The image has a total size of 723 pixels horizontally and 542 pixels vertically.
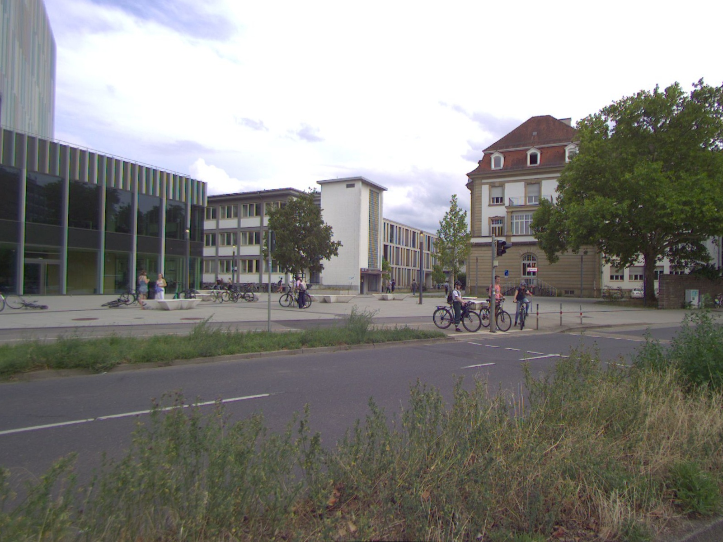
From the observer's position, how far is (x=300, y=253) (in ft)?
74.7

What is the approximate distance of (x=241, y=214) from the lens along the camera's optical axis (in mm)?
54151

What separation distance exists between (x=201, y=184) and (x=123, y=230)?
8.87 metres

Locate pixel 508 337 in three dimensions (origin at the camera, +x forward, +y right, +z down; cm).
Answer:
(1291, 435, 188)

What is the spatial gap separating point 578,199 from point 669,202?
7.44 m

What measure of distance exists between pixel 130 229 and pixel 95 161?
17.4 ft

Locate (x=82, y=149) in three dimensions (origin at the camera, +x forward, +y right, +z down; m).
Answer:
(33.17, -19.82, -8.30)

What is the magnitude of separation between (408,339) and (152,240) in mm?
32155

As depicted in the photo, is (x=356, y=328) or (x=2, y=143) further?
(x=2, y=143)

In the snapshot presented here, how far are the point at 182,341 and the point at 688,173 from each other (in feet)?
119

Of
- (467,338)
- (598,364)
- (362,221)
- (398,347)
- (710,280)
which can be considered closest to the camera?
(598,364)

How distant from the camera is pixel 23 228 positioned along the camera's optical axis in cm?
3016

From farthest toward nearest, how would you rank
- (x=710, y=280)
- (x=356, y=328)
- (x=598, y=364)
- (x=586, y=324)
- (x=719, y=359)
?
(x=710, y=280), (x=586, y=324), (x=356, y=328), (x=598, y=364), (x=719, y=359)

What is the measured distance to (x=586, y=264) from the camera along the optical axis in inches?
1853

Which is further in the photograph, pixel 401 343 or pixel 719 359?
pixel 401 343

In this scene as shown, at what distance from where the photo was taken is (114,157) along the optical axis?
35.1 meters

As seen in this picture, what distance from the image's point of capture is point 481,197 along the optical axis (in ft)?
184

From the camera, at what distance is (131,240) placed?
36375 mm

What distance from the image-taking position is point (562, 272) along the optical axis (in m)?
48.3

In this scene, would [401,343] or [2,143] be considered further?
[2,143]

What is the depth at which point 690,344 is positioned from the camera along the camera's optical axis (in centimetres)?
448

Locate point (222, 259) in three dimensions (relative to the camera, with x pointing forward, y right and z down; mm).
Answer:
(55398, -16868, -1410)

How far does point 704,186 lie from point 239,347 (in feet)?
106
